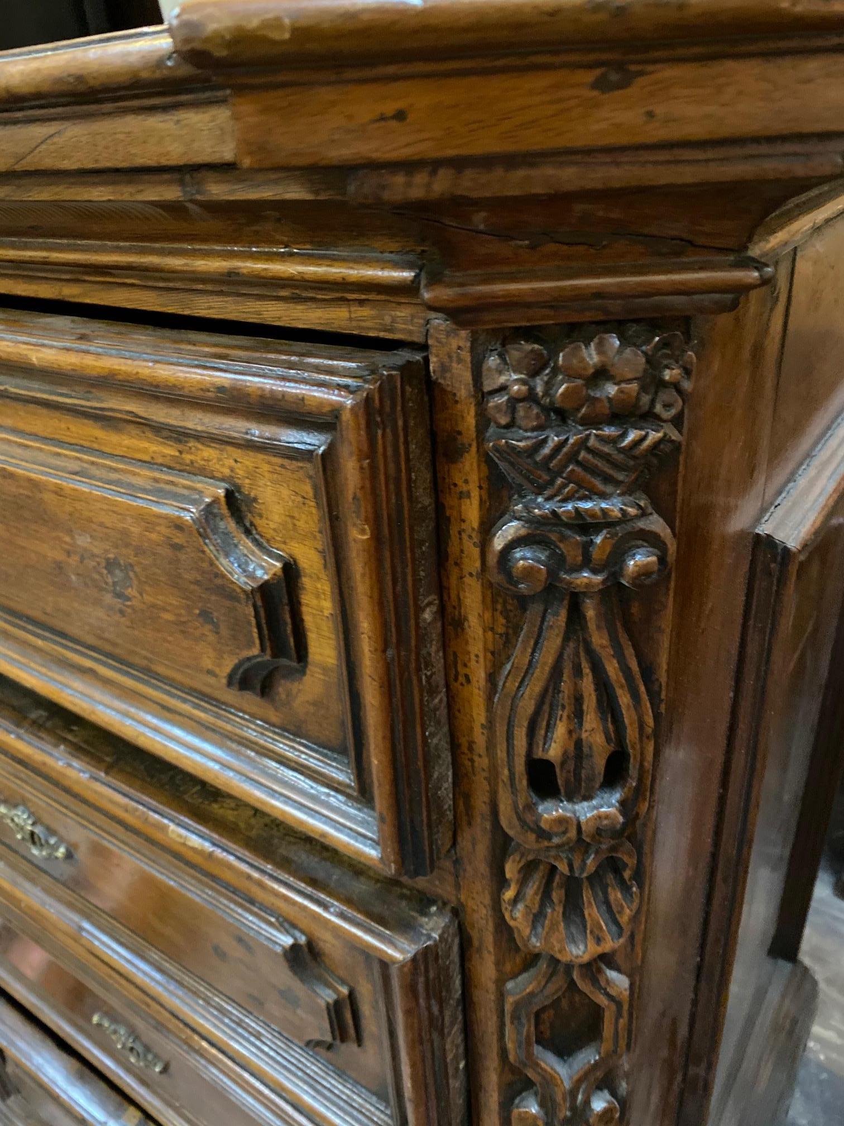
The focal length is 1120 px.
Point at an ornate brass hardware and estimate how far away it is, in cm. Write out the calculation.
Pixel: (129, 1044)
Edges: (95, 1014), (163, 1072)
Span in the image = √((163 - 95)² + (1072 - 1014)²) = 89 px
Actual span ≈ 6.7 cm
Distance = focal length · actual span / span in the image = 1120 · 6.7 / 89 = 84.3 cm
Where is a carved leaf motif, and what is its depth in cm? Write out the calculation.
Pixel: (573, 724)
Edges: (569, 843), (578, 596)
Span in the image = √((578 - 569)² + (843 - 596)²) = 247 px
Actual span ≈ 10.3 cm
Distance = focal length · actual span / span in the image = 1120 · 10.3 / 247 = 46.7 cm
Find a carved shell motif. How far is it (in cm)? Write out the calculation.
Pixel: (571, 900)
Edges: (502, 905), (638, 894)
Span in the image = √((638 - 502)² + (905 - 894)²) = 136 px
Actual span ≈ 6.3 cm
Distance = focal length · actual span / span in the image = 1120 · 6.3 / 136 = 51.9 cm
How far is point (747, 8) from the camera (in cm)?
31.8
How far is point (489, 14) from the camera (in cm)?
32.1
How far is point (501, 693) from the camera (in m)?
0.467
